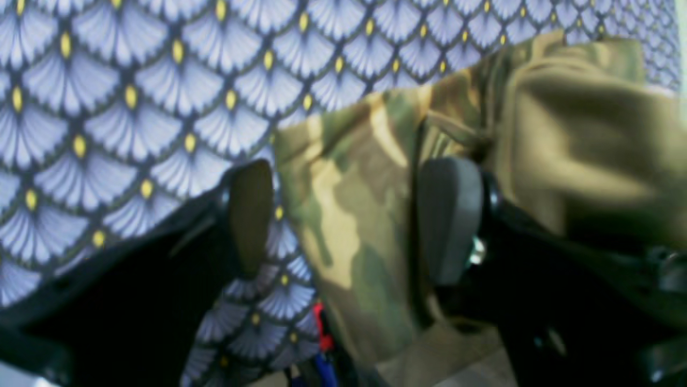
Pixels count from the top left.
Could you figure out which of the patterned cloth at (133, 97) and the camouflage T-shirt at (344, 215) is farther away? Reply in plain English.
In this photo, of the patterned cloth at (133, 97) and the camouflage T-shirt at (344, 215), the more distant one is the camouflage T-shirt.
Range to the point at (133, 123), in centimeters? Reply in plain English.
In this image, the depth of the point at (133, 123) is roughly 11.9 centimeters.
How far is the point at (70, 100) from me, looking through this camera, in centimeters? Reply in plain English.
Relative to the camera, the point at (70, 100) sits at a depth of 10.9 centimeters.
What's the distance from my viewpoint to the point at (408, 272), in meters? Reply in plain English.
Measured from the camera, the point at (408, 272) is 0.168 meters away.
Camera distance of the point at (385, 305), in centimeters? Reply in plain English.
The distance from the camera to the point at (385, 305) is 16.4 centimeters.
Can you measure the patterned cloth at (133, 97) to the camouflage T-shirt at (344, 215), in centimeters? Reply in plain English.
A string stretched from the patterned cloth at (133, 97) to the camouflage T-shirt at (344, 215) would measure 10.6 centimeters.
